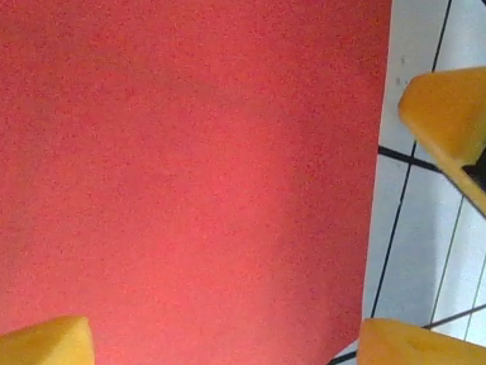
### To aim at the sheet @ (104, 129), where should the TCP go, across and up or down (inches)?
left 1.1 and up 1.0

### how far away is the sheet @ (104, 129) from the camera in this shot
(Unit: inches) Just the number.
4.6

